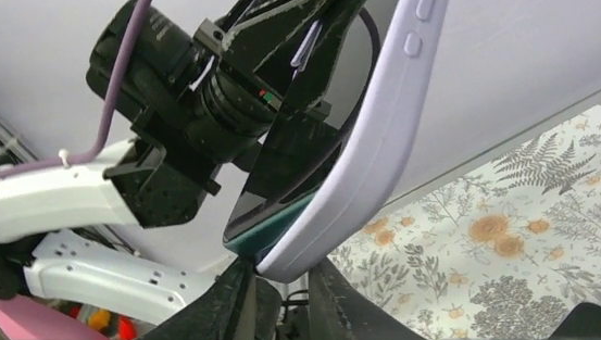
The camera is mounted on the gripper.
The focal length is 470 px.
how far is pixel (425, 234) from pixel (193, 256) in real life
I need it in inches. 16.6 in
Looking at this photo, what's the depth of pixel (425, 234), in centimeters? 61.1 cm
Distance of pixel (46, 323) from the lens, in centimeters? 74.7 cm
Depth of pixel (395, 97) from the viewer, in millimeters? 113 mm
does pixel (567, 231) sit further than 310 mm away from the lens yes
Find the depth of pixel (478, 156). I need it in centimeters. 75.3 cm
